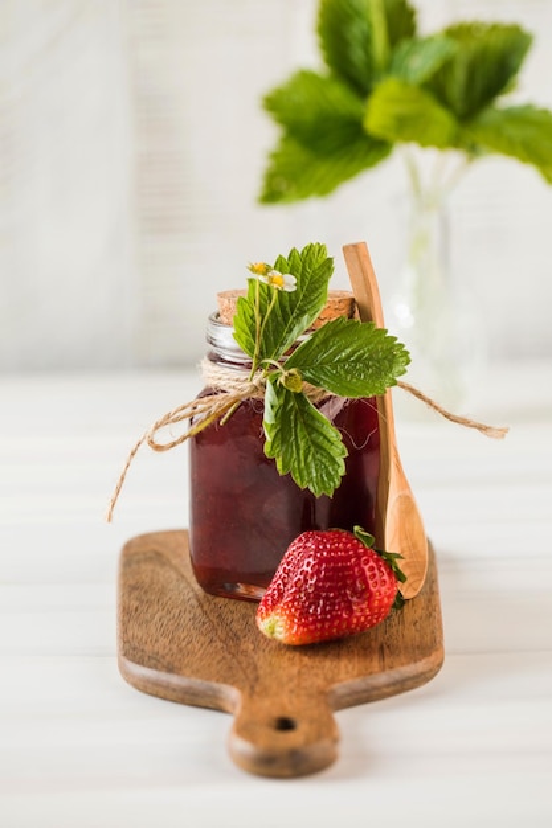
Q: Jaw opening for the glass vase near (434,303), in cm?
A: About 4.6 centimetres.
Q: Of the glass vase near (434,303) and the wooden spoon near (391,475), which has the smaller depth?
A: The wooden spoon is in front.
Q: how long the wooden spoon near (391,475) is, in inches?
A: Estimated 5.4 inches.
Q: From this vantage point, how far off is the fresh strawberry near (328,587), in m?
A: Maybe 0.631 metres.
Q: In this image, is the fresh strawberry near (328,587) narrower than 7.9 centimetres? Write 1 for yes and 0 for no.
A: 1
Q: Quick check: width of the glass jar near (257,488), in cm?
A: Close to 7.6 centimetres.
